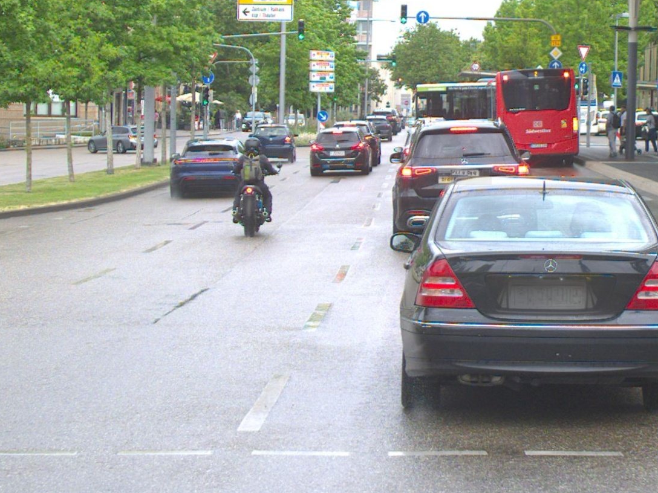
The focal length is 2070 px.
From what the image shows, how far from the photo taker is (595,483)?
378 inches

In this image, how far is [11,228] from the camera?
33876 millimetres

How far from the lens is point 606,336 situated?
11.0m

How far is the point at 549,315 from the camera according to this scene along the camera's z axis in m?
11.0

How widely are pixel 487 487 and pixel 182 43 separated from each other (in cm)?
5992

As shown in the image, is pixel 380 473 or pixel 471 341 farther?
pixel 471 341

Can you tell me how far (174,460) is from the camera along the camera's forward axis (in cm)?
1021

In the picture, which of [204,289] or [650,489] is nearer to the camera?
[650,489]

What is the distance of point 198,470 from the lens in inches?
390

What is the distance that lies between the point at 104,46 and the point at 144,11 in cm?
1143

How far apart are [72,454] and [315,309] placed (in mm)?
8589

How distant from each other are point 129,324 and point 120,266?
7.64 meters

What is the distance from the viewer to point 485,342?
11108 millimetres

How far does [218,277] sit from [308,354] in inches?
334

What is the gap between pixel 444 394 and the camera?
38.7 feet

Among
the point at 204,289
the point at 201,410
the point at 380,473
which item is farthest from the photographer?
the point at 204,289

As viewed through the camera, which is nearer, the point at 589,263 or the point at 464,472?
the point at 464,472

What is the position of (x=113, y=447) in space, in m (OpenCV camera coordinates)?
(-1.12, 1.03, 10.75)

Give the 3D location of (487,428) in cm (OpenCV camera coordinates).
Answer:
(88, 100, 1144)

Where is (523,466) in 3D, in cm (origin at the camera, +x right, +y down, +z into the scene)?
(95, 107, 1017)

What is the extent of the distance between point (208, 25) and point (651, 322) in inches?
2489

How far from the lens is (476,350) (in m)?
11.1

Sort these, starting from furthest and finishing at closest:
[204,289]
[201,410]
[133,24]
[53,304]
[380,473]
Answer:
[133,24], [204,289], [53,304], [201,410], [380,473]
